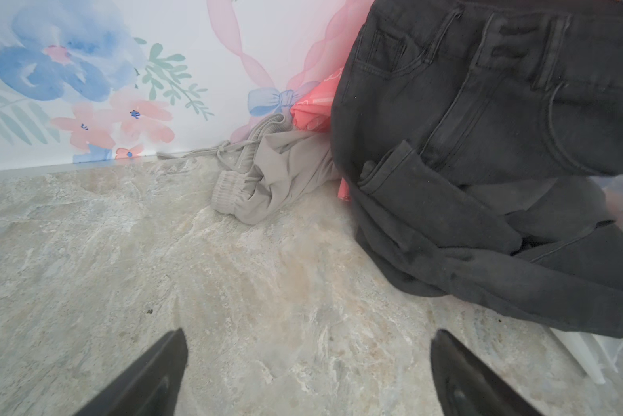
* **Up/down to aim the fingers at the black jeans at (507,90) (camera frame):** up
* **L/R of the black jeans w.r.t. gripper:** right
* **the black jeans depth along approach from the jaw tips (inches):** 6.6
